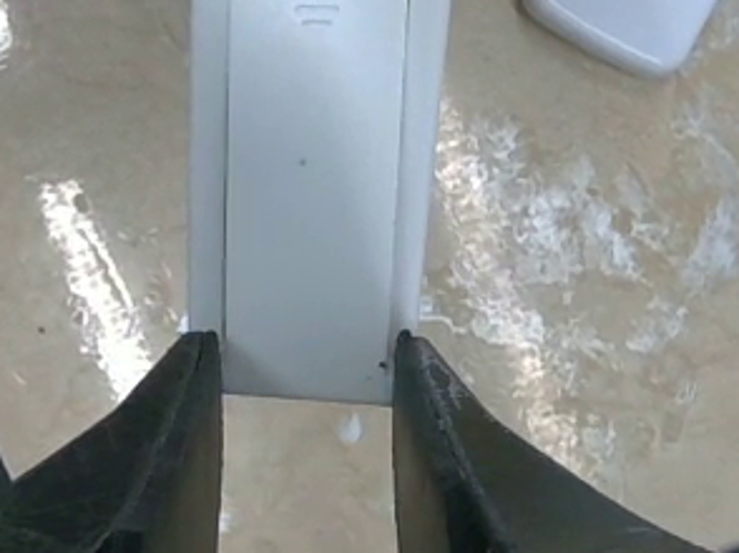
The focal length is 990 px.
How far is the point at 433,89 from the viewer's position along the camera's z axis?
5.20 inches

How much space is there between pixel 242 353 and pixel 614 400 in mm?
210

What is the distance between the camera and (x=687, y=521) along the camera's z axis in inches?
13.28

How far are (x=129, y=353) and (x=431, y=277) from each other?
99 mm

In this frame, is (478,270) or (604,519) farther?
(478,270)

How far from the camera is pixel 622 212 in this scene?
0.320 metres

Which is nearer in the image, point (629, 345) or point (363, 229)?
point (363, 229)

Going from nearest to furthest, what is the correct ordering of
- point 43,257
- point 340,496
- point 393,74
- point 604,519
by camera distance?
point 604,519, point 393,74, point 43,257, point 340,496

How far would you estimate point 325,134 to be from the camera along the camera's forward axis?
0.133 metres

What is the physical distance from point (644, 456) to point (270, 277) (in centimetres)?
22.6

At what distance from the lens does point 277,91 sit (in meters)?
0.131

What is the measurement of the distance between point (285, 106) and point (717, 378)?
24.1 centimetres

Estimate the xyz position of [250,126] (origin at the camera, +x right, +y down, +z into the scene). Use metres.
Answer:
(-0.016, -0.020, 0.133)

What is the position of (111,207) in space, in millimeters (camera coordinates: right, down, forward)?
(-81, -22, 305)

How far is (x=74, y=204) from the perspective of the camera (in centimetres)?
30.4

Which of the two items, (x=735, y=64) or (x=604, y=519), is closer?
(x=604, y=519)

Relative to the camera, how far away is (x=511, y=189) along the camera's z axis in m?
0.316

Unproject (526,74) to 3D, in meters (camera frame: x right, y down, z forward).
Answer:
(0.049, -0.064, 0.311)

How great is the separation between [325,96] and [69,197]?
19.3 cm

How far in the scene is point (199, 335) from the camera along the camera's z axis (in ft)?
0.457

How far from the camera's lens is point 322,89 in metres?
0.131

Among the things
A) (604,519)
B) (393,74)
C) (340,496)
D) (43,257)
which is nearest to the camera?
(604,519)

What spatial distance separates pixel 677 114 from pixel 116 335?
7.52 inches
